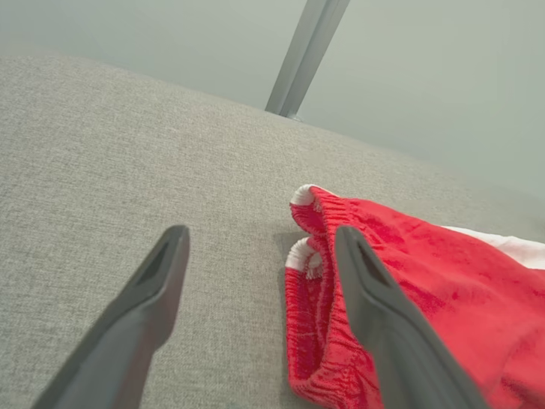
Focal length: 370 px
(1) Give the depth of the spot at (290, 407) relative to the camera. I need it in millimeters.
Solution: 158
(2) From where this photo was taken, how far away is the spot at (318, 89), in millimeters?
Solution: 682
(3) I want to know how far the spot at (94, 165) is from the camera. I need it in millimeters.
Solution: 215
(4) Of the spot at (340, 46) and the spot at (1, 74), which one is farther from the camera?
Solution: spot at (340, 46)
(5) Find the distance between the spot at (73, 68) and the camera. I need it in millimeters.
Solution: 301
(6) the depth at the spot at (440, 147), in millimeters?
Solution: 802
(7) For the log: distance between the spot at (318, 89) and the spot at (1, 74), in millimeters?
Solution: 527
